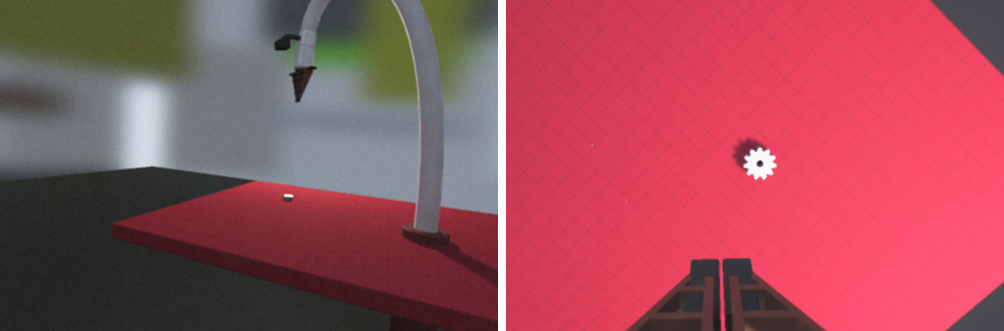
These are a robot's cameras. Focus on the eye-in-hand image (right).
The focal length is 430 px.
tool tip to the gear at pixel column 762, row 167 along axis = 11in.
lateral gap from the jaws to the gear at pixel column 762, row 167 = Right: 2in.
